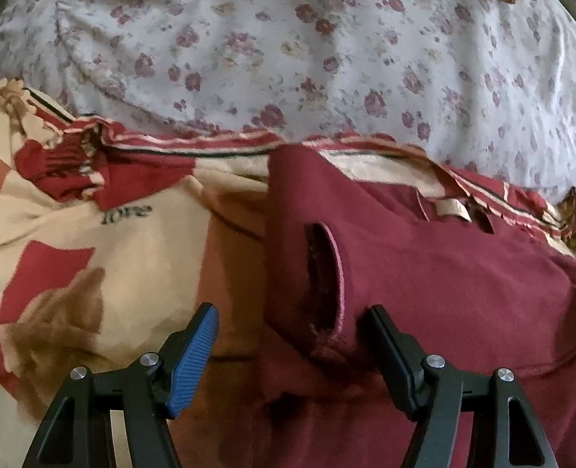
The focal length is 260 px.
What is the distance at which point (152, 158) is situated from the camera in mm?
229

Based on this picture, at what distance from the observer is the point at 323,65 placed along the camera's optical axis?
23.2cm

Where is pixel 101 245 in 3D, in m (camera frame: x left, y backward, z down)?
(0.142, -0.163, 0.007)

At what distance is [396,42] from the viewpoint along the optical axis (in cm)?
22.2

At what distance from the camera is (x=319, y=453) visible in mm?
89

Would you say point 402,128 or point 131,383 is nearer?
point 131,383

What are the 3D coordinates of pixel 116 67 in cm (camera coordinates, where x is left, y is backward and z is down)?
(19.9, -21.1, -19.6)

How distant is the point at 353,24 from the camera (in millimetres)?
214

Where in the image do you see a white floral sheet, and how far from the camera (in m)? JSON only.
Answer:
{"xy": [294, 52], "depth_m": 0.228}

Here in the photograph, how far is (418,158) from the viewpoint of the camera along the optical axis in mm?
261

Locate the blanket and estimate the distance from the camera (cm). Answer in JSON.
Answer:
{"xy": [81, 231], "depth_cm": 17.6}

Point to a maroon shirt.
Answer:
[464,290]

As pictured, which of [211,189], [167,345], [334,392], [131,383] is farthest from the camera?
[211,189]

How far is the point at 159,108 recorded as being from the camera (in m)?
0.24

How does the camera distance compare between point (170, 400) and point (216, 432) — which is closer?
point (170, 400)

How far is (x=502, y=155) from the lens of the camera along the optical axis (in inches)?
10.57

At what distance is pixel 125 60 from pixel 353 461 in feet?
1.31

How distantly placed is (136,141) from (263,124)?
13.7 cm

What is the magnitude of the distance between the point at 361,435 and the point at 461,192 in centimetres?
27.8

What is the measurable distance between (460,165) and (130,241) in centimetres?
36.2
